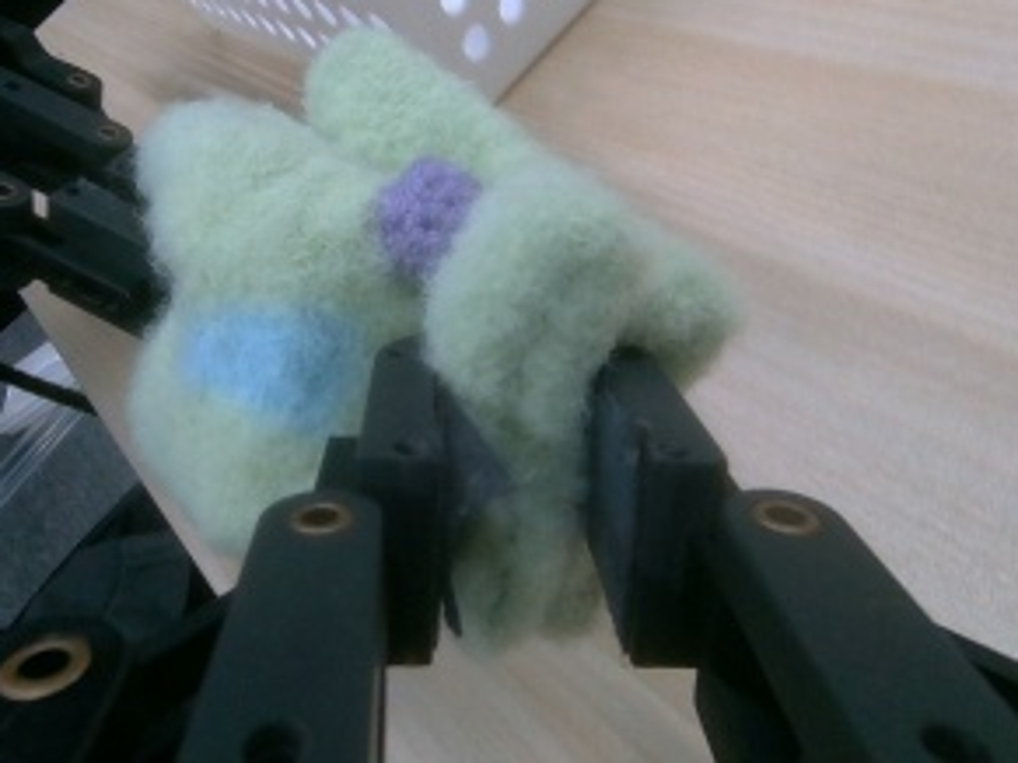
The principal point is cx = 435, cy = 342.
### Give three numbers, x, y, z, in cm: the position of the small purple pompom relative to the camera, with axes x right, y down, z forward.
(-0.1, -1.7, 9.3)

